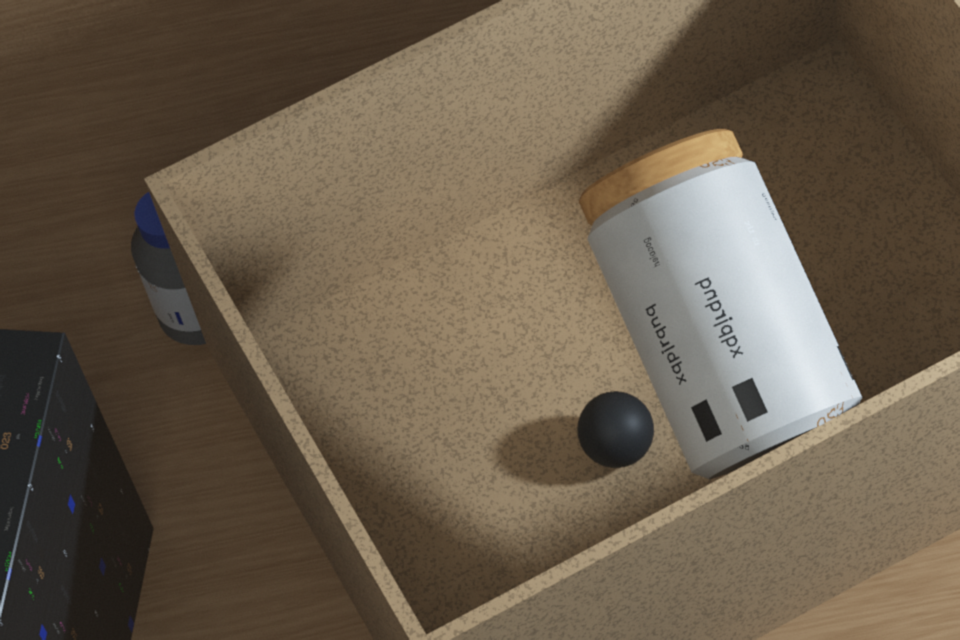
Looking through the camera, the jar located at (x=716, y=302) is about 1.41 m away.
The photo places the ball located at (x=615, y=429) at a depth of 1.57 m.
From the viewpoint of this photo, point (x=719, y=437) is 1.41 m away.
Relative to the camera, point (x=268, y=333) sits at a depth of 1.66 m.
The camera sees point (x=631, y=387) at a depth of 1.62 m.
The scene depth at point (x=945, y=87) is 1.59 m.
